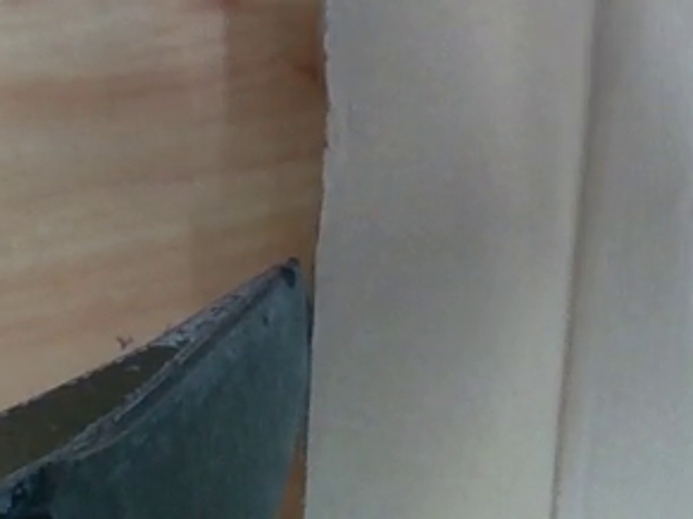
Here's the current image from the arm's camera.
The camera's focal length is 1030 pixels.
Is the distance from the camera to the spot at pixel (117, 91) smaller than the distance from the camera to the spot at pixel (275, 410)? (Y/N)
N
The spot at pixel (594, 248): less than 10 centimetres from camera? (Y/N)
N
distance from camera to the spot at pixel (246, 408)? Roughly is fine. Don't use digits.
twelve centimetres
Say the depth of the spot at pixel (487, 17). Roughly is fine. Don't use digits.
seventeen centimetres
